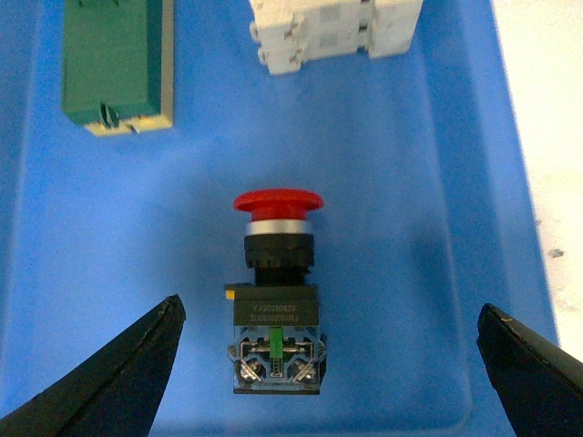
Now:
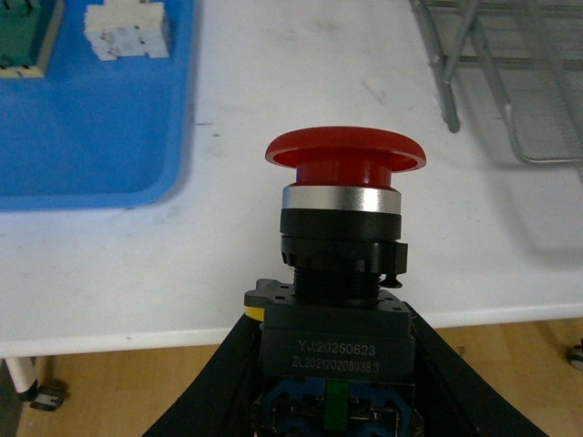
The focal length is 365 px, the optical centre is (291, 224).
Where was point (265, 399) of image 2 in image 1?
on the gripper
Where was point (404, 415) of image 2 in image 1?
on the gripper
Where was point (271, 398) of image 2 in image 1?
on the gripper
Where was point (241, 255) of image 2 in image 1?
out of view
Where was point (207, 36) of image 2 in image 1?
out of view
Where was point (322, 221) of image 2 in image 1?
moved
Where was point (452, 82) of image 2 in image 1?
out of view
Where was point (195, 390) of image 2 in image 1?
on the gripper
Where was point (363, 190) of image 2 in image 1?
moved
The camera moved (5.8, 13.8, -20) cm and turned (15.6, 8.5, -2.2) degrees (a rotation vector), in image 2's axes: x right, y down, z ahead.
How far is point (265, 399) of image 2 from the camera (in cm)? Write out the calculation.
Same point in image 1: it moves with the camera, so can't triangulate
Depth by eye ≈ 7.3 cm
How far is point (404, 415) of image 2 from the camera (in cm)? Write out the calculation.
Same point in image 1: it moves with the camera, so can't triangulate
Depth by eye ≈ 7.3 cm
